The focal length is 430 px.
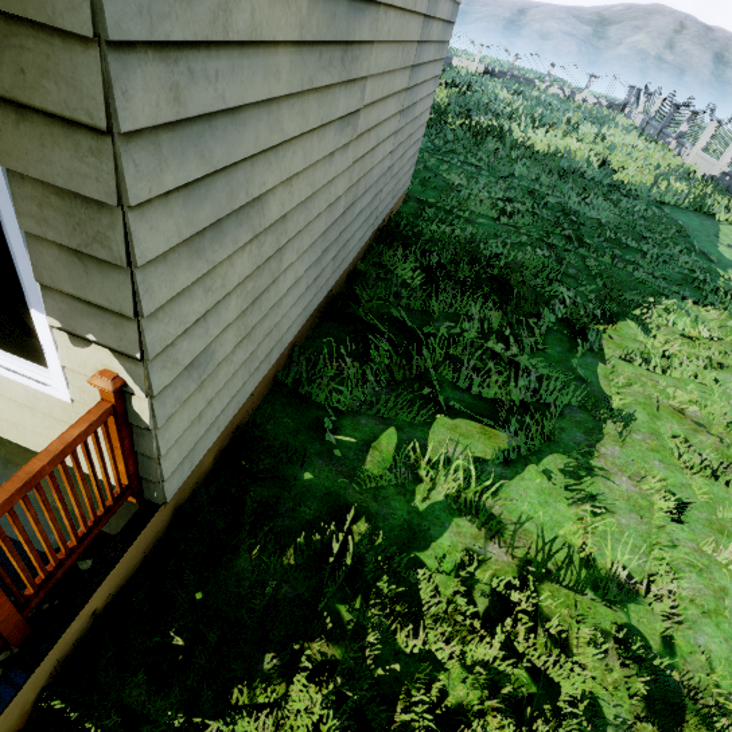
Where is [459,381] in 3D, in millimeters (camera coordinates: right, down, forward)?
(1063, 166, 4958)

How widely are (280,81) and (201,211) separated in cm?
90

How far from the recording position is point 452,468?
379 centimetres

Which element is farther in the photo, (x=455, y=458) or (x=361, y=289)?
(x=361, y=289)

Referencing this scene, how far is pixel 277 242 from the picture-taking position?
9.90 ft

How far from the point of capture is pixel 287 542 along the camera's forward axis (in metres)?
3.20

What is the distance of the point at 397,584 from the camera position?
3160mm

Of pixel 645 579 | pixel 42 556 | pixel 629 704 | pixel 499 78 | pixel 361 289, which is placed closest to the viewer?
pixel 42 556

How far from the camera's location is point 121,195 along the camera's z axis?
1.50 meters

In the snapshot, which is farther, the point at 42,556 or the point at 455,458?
the point at 455,458

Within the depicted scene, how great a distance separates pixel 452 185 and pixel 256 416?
9.10 meters

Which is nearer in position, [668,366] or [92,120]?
[92,120]

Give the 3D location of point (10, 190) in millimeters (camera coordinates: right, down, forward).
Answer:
(-1373, -679, 1602)

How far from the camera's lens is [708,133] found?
65.0ft

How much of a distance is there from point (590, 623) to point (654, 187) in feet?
55.1

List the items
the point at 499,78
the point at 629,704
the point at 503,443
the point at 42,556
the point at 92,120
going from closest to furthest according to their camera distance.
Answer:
1. the point at 92,120
2. the point at 42,556
3. the point at 629,704
4. the point at 503,443
5. the point at 499,78

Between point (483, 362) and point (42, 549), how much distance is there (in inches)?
179

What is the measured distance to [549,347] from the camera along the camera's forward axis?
6.01 meters

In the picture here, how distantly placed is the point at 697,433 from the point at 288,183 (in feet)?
18.1

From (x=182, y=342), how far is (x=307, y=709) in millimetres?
2195

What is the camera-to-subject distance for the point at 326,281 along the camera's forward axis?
4.89 metres

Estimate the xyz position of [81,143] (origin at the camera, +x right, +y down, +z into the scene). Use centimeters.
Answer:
(-96, -75, 140)

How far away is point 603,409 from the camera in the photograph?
16.6 feet
